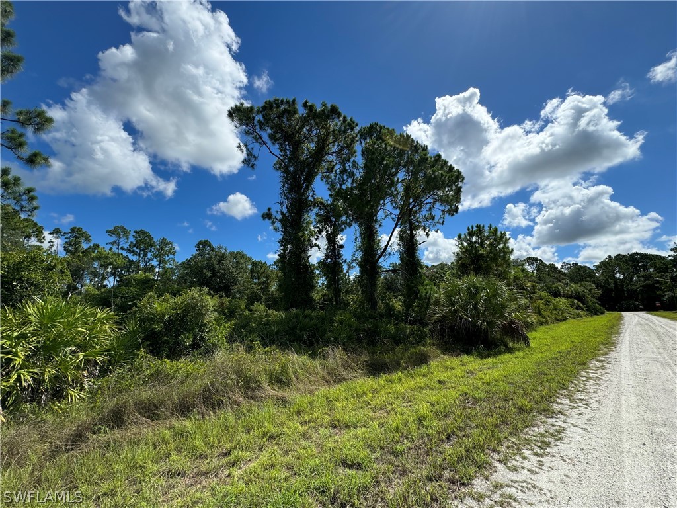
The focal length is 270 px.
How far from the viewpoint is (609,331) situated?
1473 cm

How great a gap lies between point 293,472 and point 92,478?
2.19m

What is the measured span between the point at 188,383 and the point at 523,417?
5870 mm

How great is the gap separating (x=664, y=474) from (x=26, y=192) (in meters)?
30.9

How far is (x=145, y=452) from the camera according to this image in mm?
3375

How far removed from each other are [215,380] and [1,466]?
2.65m

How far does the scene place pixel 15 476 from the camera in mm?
2934

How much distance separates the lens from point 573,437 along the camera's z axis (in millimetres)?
3520

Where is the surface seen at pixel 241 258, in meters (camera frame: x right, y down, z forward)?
(-14.09, 0.72, 38.62)

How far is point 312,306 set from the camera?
18.0 metres

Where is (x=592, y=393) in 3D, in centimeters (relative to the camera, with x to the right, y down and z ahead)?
(496, 272, 518)

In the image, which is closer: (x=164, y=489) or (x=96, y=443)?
(x=164, y=489)

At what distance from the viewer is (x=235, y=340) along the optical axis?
9.34 metres

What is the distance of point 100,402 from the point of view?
4.74 m

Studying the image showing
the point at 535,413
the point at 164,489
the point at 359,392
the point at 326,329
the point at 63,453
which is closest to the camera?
the point at 164,489

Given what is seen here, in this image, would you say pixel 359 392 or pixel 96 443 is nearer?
pixel 96 443

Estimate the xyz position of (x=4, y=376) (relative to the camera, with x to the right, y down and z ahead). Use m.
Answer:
(-5.48, 2.00, 4.36)

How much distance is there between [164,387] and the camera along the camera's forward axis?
16.8ft

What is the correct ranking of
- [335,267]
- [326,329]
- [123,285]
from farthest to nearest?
[123,285] > [335,267] > [326,329]

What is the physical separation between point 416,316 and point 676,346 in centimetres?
954

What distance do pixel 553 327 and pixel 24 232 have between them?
4129 cm

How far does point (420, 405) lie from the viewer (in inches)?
181
